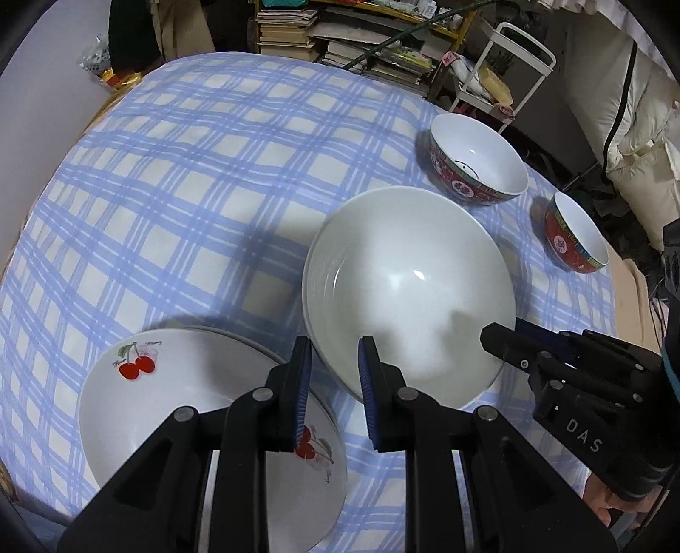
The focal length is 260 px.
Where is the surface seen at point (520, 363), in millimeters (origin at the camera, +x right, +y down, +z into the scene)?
(100, 47, 111)

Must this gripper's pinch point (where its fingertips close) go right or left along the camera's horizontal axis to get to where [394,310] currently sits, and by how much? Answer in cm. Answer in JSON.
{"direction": "right", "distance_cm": 4.0}

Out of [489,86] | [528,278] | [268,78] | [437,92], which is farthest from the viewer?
[437,92]

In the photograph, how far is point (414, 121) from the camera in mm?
262

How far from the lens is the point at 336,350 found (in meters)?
0.140

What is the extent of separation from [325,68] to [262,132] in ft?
0.568

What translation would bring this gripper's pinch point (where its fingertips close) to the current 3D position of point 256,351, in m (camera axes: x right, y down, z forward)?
(-0.045, 0.007, 0.007)

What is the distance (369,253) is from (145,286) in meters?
0.169

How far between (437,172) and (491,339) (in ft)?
0.548

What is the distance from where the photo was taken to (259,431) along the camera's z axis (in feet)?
0.207

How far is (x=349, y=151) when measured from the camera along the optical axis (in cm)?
22.0

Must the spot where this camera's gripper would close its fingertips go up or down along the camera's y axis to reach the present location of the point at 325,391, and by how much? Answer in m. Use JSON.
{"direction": "down", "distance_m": 0.042}

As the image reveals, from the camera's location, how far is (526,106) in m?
0.788

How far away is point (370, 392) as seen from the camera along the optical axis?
8.3 cm

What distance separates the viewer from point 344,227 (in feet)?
0.487

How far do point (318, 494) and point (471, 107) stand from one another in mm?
1242

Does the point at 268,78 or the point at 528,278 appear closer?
the point at 528,278

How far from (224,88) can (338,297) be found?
0.295m

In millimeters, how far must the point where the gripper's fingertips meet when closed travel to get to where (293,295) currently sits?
59

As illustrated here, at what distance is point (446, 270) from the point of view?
6.96 inches

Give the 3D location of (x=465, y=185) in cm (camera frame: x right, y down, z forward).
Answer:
(11.2, -8.0, 20.1)

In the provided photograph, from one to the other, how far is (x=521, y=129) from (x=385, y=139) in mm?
1255

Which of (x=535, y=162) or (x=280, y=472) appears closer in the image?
(x=280, y=472)

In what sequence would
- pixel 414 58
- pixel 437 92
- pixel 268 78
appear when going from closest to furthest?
1. pixel 268 78
2. pixel 414 58
3. pixel 437 92

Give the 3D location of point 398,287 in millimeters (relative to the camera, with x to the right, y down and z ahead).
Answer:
(43, 8, 182)

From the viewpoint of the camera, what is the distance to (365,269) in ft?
0.568

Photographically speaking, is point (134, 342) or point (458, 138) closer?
point (134, 342)
